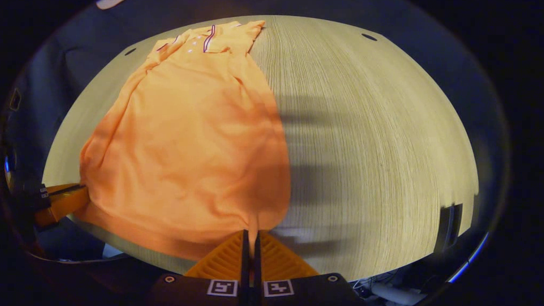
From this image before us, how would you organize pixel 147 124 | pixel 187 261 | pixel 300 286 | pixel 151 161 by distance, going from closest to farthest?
pixel 300 286 → pixel 187 261 → pixel 151 161 → pixel 147 124

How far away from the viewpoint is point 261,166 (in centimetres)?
15.4

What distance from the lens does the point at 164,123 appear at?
0.570ft

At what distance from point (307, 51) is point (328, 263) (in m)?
0.348

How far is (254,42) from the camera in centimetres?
27.6

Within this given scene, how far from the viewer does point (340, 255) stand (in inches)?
4.78

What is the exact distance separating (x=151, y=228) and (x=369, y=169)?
0.231 meters

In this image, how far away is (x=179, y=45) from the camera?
0.891 feet

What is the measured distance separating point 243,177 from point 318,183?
0.227 ft

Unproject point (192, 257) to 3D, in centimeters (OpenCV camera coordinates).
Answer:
(-7.1, 11.1, 12.0)

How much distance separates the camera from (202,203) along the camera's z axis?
0.452ft

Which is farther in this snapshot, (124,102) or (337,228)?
(124,102)

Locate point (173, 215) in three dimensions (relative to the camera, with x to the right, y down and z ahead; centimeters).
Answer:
(-9.0, 6.5, 13.1)

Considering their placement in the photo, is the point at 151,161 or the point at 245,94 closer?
the point at 151,161

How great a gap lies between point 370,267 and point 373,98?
23.6 cm

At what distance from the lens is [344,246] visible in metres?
0.125

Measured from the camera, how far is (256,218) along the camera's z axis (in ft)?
0.442

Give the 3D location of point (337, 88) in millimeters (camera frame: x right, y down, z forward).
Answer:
(92, -99, 207)

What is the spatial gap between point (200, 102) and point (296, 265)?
20.7 cm

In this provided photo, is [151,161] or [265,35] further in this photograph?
[265,35]

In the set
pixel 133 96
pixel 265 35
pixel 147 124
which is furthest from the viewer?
pixel 265 35

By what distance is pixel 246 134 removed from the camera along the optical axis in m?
0.168

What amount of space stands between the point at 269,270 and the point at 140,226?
0.141m
